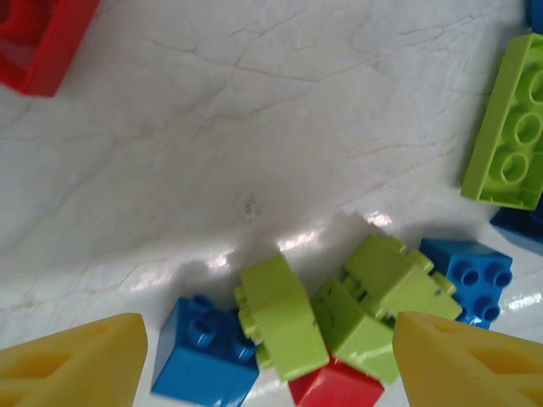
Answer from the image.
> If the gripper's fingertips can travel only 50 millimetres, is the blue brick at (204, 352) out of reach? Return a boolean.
False
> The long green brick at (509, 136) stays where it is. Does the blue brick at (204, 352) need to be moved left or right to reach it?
Right
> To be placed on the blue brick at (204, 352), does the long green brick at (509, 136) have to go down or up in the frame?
Down
